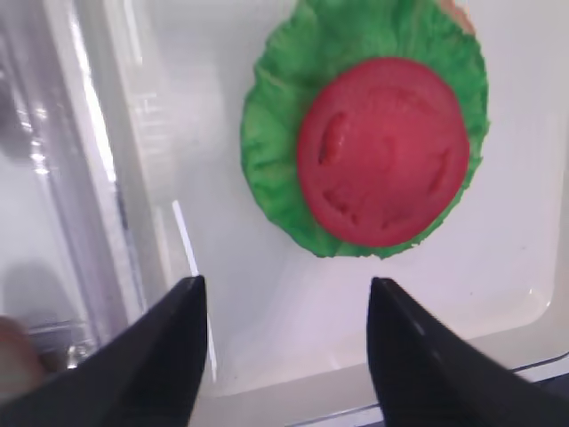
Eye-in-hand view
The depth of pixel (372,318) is 11.3 centimeters.
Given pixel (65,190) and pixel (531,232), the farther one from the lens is pixel (531,232).
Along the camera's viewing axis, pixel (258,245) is 21.8 centimeters out.
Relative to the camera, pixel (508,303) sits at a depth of 26.3 centimeters.
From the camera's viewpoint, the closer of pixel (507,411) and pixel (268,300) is pixel (507,411).
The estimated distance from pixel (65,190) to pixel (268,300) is 11.0 centimeters.
